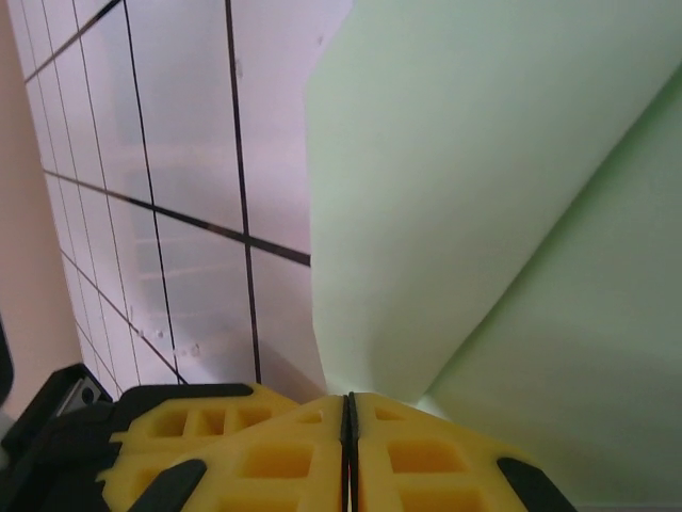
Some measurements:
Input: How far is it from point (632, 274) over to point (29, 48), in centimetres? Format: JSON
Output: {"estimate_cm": 54.8}
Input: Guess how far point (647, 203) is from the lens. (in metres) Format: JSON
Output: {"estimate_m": 0.059}
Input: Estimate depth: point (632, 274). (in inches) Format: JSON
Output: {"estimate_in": 2.4}
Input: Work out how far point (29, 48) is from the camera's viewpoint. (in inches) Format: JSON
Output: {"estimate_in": 16.5}
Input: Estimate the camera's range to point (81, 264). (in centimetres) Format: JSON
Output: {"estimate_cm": 44.3}
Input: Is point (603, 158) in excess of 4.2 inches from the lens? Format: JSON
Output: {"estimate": false}
